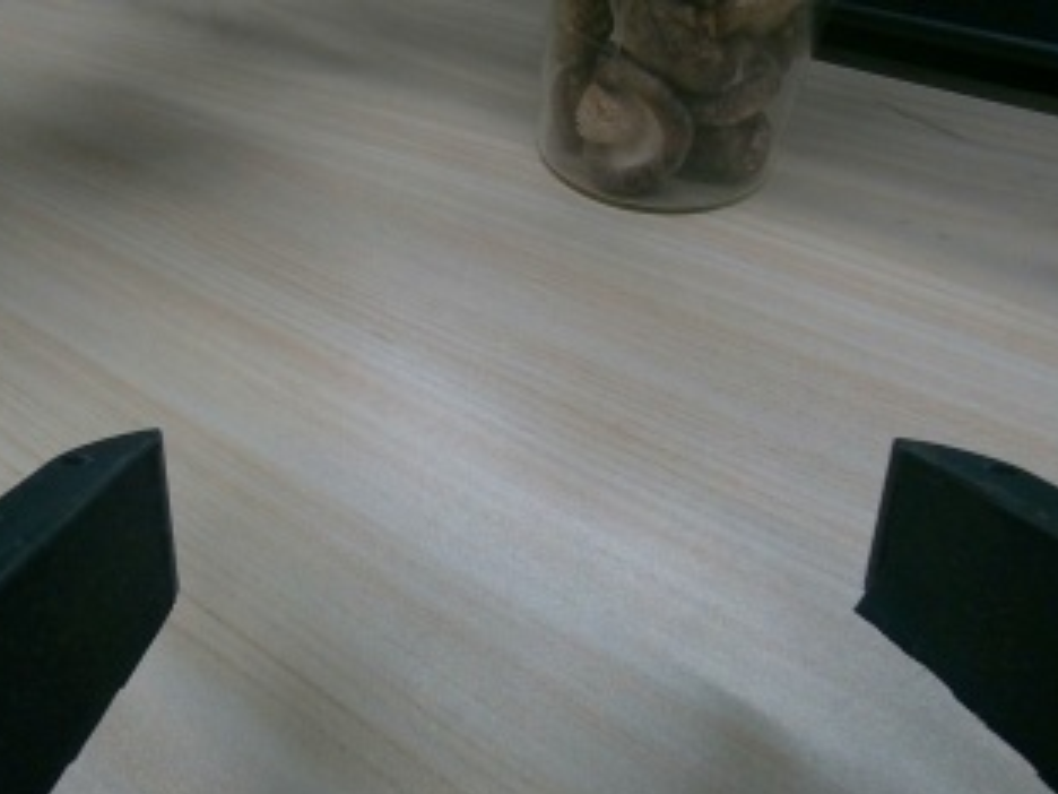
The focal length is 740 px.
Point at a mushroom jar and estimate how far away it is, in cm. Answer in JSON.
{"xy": [673, 72], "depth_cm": 16.5}
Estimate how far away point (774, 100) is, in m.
0.172
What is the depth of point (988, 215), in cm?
18.5
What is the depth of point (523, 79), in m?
0.233
